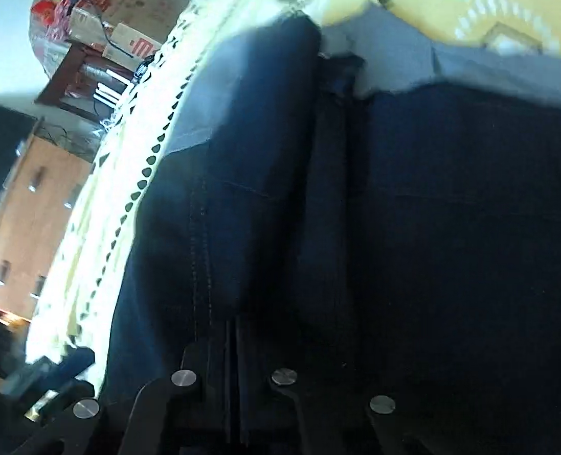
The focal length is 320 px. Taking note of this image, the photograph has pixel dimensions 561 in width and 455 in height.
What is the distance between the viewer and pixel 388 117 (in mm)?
150

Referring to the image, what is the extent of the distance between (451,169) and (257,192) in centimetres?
8.5

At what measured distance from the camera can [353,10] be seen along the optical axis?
213 mm

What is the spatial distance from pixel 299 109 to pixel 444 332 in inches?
4.72

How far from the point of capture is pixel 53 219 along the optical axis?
3.467 feet

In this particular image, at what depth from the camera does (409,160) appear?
0.442 ft

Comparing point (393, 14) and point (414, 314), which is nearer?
point (414, 314)

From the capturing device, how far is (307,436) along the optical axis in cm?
6.1

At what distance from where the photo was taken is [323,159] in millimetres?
150

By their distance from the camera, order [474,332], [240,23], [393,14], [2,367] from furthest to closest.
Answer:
[2,367]
[240,23]
[393,14]
[474,332]

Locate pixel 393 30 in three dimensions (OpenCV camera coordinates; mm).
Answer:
(79, -129, 171)

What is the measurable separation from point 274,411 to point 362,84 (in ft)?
0.566

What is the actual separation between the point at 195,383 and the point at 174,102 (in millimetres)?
429

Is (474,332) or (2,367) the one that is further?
(2,367)

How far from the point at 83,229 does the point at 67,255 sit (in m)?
0.086

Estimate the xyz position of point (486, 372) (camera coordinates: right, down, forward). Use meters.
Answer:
(0.077, 0.050, 0.088)

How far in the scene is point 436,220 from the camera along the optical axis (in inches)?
4.71

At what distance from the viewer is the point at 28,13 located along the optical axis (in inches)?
44.10

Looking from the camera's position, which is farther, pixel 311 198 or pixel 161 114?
pixel 161 114

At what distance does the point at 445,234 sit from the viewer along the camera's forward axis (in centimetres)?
11.6

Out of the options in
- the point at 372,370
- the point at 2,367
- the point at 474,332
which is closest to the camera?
the point at 474,332

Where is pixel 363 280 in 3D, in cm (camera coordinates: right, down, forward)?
(3.7, 2.3, 13.4)
